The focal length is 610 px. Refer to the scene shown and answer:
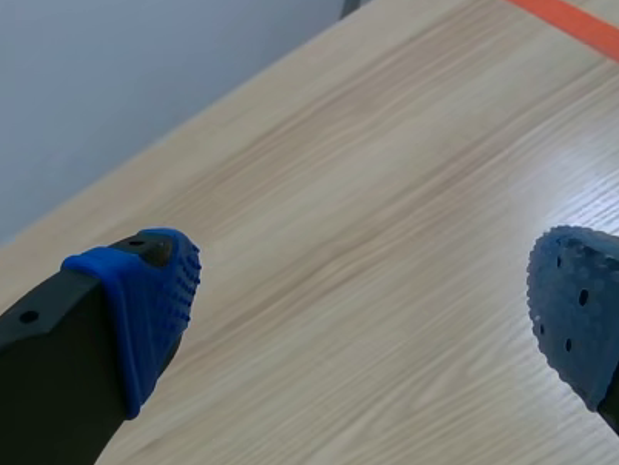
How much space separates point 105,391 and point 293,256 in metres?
0.258

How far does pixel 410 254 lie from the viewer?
323mm

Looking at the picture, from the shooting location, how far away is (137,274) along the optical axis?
10.5cm

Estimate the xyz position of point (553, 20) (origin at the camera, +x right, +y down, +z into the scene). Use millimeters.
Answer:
(157, -136, 385)

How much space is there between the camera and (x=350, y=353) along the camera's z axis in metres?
0.304

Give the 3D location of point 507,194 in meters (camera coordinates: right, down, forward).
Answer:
(0.105, -0.020, 0.320)

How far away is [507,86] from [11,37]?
0.535 metres

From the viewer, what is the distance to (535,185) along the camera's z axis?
316 mm

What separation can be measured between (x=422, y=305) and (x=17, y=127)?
0.543m

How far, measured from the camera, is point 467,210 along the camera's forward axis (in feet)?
1.064

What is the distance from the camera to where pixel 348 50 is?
0.461m

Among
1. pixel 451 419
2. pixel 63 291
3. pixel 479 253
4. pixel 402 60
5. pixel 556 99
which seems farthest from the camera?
pixel 402 60

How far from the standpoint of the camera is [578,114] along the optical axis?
33.2 centimetres

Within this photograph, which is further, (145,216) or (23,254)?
(23,254)

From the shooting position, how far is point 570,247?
0.361 ft

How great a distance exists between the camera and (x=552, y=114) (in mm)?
339

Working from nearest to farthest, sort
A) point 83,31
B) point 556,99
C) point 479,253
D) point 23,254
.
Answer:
1. point 479,253
2. point 556,99
3. point 23,254
4. point 83,31

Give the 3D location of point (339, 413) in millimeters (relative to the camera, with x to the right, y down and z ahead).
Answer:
(14, 86, 287)

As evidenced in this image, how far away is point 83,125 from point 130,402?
0.677 meters

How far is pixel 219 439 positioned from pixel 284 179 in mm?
173

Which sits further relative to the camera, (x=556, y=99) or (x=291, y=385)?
(x=556, y=99)

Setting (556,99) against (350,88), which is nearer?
(556,99)

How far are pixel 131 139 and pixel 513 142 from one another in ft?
1.840
